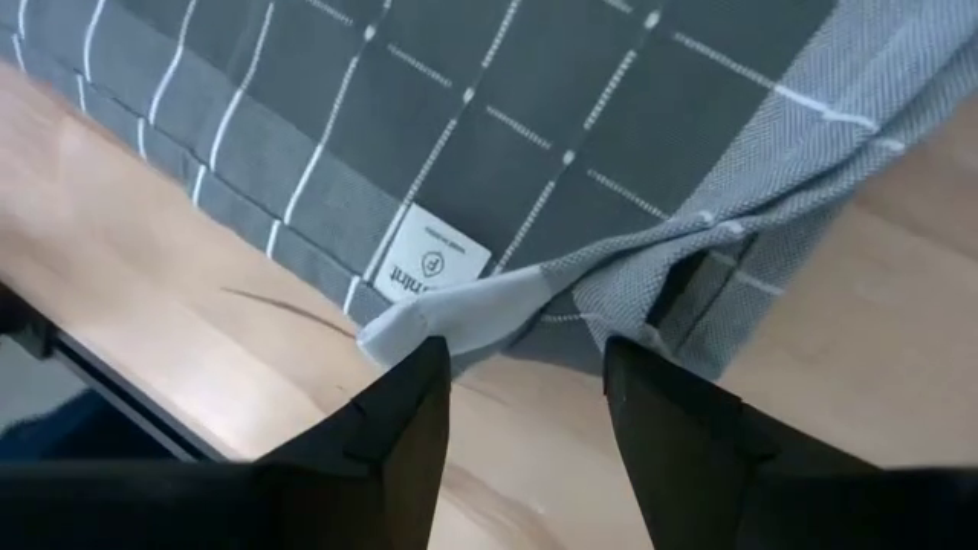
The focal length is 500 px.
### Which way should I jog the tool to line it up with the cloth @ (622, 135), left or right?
Right.

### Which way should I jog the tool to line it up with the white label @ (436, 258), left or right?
Left.

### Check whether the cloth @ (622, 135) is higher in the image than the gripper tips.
Yes.

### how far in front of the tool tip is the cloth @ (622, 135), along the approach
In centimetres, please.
Around 2.6 centimetres.

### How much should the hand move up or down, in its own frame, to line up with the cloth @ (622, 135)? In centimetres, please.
4.6 centimetres up.

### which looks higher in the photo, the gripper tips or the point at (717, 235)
The point at (717, 235).

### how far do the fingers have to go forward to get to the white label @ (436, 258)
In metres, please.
Around 0.036 metres.

